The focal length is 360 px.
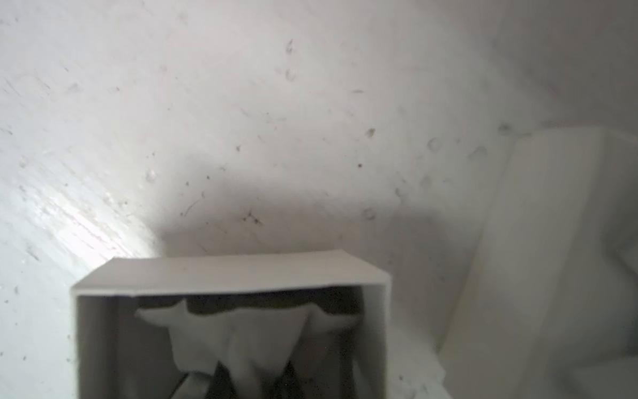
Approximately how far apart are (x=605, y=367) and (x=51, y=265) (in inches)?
6.00

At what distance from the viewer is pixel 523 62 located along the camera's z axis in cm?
12.2

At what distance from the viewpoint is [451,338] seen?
12.9 centimetres

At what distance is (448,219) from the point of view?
0.415 ft

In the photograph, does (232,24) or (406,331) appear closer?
(232,24)

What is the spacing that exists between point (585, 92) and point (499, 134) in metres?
0.028

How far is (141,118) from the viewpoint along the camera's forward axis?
0.355 ft

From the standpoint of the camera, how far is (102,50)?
103 millimetres

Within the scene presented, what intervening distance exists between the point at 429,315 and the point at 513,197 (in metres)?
0.043

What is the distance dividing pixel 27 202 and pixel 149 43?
6.6cm

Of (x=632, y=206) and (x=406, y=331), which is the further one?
(x=406, y=331)

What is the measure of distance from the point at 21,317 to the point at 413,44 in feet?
0.514

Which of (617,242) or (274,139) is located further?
(274,139)

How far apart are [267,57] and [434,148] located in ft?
0.195

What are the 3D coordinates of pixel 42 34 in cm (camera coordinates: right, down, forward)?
(-9.0, -5.0, 10.0)

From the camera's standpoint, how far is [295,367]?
0.120 meters

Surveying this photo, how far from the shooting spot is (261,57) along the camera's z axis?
11.1 centimetres

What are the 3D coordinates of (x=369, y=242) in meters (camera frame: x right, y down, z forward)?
(0.015, 0.013, 0.125)

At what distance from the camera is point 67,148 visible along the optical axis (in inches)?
4.19

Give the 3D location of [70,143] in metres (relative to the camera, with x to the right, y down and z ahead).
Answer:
(-0.082, -0.017, 0.106)

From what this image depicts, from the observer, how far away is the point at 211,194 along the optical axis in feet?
0.378
